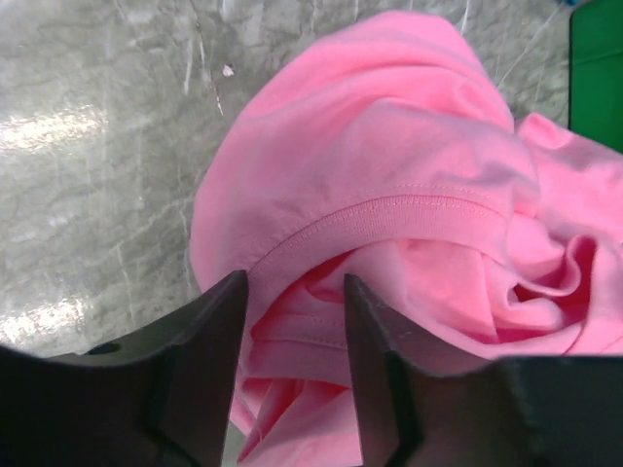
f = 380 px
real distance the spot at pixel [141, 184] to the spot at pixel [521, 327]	18.2 centimeters
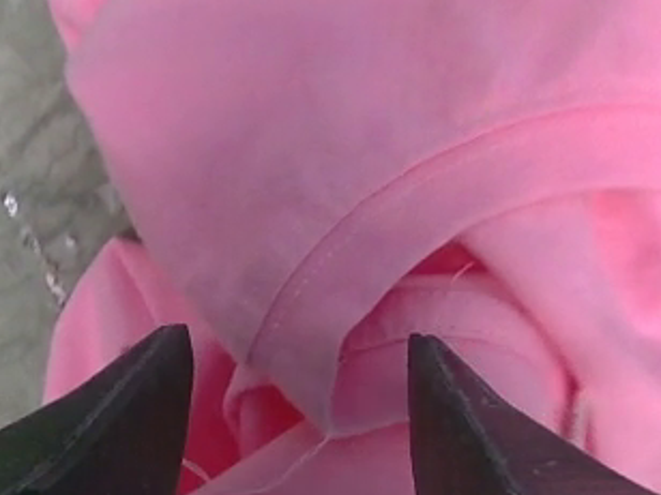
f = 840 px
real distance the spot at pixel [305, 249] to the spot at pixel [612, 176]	6.3 centimeters
